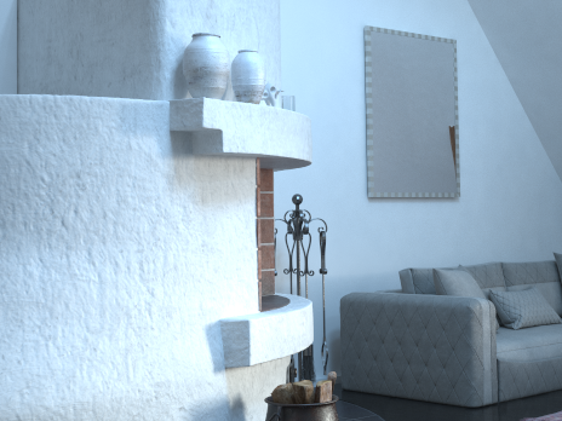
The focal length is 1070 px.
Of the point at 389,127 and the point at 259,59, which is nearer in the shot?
the point at 259,59

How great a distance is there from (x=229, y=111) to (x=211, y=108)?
121mm

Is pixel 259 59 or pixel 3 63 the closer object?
pixel 259 59

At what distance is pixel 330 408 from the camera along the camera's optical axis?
4618 millimetres

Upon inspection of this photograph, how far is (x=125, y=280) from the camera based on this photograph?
4.39m

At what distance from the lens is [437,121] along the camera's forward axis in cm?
781

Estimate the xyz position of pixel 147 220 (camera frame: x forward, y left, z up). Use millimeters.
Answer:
(4482, 552, -41)

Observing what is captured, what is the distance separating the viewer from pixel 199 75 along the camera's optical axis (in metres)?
4.51

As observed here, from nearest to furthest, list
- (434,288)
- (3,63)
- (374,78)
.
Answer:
(3,63), (434,288), (374,78)

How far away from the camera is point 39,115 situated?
4281mm

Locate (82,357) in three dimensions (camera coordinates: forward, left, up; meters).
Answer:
(4.19, 0.76, -0.56)

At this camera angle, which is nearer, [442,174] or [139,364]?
[139,364]

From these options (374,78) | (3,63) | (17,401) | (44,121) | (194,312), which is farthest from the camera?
(374,78)

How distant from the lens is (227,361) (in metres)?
4.71

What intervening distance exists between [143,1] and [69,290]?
1.30m

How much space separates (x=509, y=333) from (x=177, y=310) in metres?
2.91

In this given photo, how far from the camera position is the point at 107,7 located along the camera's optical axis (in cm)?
484

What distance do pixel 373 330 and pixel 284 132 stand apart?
2058 millimetres

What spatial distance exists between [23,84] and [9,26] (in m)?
0.30

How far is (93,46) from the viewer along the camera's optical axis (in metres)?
4.92

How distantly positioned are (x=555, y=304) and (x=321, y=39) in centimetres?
251

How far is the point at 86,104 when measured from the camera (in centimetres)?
435

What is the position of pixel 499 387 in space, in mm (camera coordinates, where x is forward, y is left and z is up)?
(6220, -1266, -1025)
